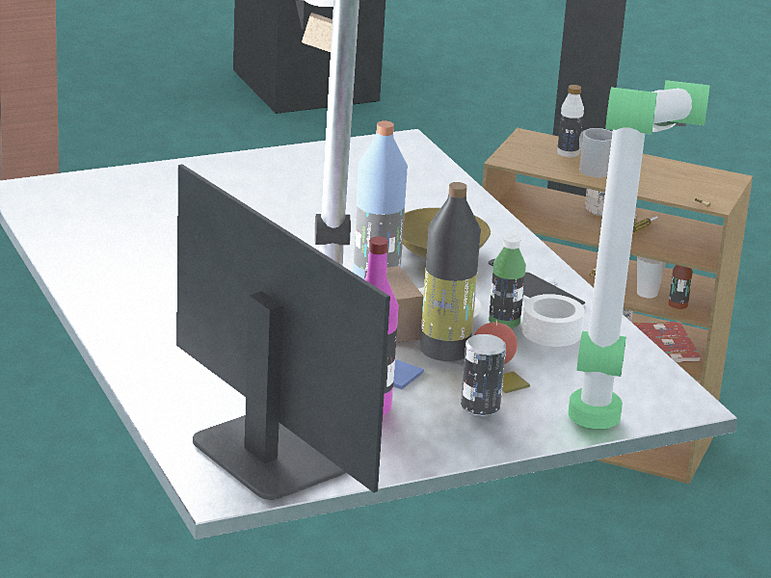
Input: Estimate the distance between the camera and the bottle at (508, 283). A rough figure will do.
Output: Roughly 361 centimeters.
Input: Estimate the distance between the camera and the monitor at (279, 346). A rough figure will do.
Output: Roughly 312 centimeters.
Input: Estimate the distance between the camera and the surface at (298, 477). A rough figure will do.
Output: Roughly 317 centimeters.
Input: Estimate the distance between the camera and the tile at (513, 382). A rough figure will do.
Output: Roughly 347 centimeters.
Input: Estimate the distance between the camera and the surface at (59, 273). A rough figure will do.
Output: Roughly 374 centimeters.
